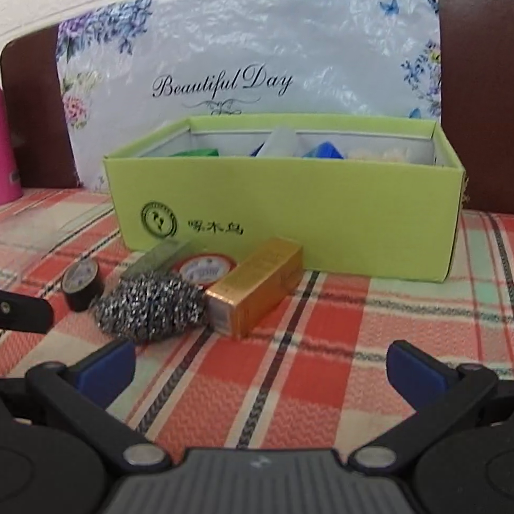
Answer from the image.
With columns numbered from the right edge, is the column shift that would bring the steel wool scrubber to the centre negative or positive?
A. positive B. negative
B
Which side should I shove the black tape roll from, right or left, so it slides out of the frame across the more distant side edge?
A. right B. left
B
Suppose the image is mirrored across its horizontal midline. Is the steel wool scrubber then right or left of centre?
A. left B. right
A
